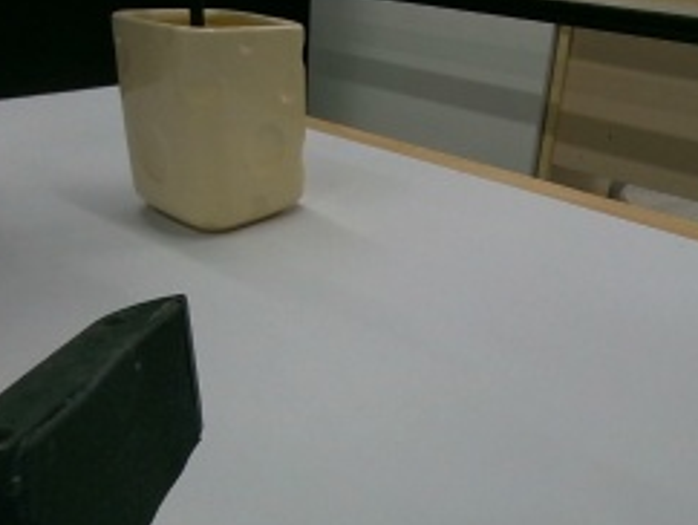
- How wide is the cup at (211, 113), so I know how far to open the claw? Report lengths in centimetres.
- 9.7cm.
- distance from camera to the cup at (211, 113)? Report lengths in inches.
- 12.5in.
